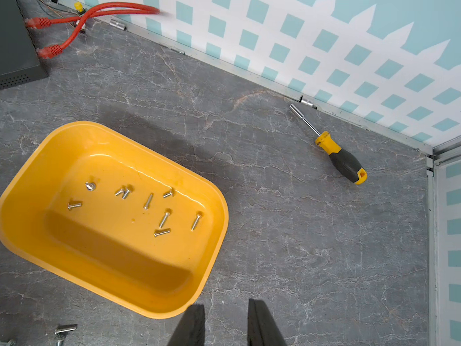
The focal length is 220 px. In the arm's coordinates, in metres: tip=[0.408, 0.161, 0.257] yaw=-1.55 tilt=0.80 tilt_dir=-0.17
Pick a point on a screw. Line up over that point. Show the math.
Screw: pixel (10, 343)
Going straight down, the gripper lands at: (197, 289)
Offset right in the picture ≈ -0.216 m
Offset up in the picture ≈ -0.062 m
Picture right, in the arm's axes = (cos(yaw), sin(yaw)) = (cos(-1.55), sin(-1.55)) = (0.021, -1.000)
Picture up, in the arm's axes = (-sin(yaw), cos(yaw)) = (1.000, 0.021)
Move = offset right × picture right + offset up × picture up = -0.216 × (0.021, -1.000) + (-0.062) × (1.000, 0.021) = (-0.067, 0.215) m
Goal = tip + move = (0.408, 0.161) + (-0.067, 0.215) = (0.341, 0.376) m
Distance to move = √((-0.067)² + 0.215²) = 0.225 m
Lined up already (within 0.02 m)? 0.225 ≥ 0.02, so no
